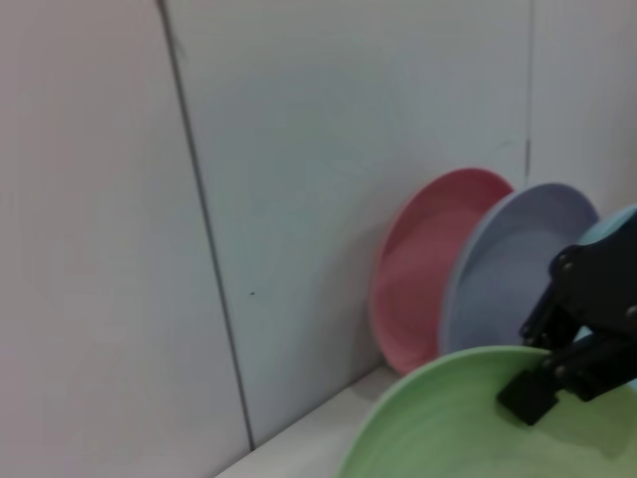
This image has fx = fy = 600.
Depth ordering question: pixel x=119, y=41 in front of pixel x=259, y=362 relative to the camera? Return JSON. Answer: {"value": true}
How far off is the pink plate at pixel x=433, y=270 from whoever took this picture? I need it in centimetres. Roughly is fine. Return JSON. Answer: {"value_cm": 55}
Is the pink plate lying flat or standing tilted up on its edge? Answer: Tilted up on its edge
If I'm looking through this camera, how far away is the lavender plate at pixel x=518, y=270? I need it in centimetres. Roughly is fine. Return JSON. Answer: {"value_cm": 52}
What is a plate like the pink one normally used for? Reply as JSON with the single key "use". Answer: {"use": "serving or holding food"}
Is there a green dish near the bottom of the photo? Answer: Yes, there is a green dish near the bottom of the photo.
What's the camera depth reading for pixel x=64, y=201? I need it in centimetres. Roughly is fine. Return JSON. Answer: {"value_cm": 37}
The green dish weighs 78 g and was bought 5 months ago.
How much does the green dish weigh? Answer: 78 g
